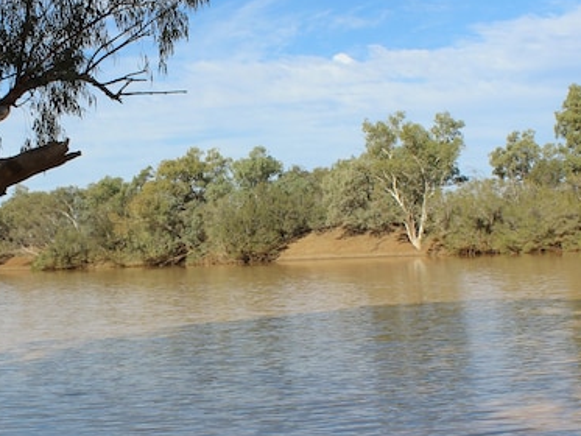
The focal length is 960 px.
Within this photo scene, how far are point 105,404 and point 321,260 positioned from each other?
3483cm

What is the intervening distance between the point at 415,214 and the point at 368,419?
3610 centimetres

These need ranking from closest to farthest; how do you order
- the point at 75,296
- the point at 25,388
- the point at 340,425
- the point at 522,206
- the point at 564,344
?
1. the point at 340,425
2. the point at 25,388
3. the point at 564,344
4. the point at 75,296
5. the point at 522,206

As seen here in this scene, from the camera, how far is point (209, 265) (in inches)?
1792

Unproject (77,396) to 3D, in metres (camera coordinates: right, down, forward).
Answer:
(-2.15, 1.81, 9.45)

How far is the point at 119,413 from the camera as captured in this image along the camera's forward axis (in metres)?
8.47

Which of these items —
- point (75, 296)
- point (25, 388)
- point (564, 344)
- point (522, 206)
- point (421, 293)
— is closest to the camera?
point (25, 388)

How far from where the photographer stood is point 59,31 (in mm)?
6117

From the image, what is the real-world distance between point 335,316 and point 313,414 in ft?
28.8

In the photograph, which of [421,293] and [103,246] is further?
[103,246]

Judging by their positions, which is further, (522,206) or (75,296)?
(522,206)

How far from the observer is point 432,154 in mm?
42920

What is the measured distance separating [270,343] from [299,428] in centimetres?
591

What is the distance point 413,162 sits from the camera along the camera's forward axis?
140ft

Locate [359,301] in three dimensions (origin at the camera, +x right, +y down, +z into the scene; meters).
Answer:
(1.37, 1.72, 19.94)

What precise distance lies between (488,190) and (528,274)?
14924 mm

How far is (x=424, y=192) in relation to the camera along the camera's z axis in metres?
43.1

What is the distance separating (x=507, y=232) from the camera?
3914 cm

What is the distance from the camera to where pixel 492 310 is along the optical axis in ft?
54.5

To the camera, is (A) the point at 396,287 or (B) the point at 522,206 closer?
(A) the point at 396,287

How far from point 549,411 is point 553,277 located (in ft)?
55.6

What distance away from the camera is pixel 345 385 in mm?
9562

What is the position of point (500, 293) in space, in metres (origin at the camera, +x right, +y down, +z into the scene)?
(4.21, 1.56, 20.24)
